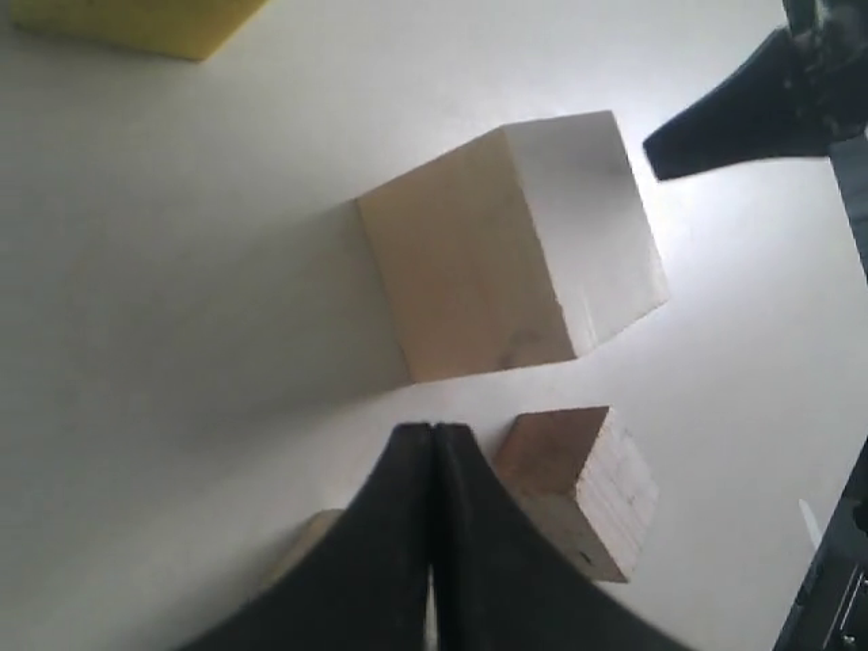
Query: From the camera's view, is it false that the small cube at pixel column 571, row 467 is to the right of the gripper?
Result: no
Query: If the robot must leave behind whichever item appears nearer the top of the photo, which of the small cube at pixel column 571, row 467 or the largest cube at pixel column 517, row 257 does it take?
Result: the small cube
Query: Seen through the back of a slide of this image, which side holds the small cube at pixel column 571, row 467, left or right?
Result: left
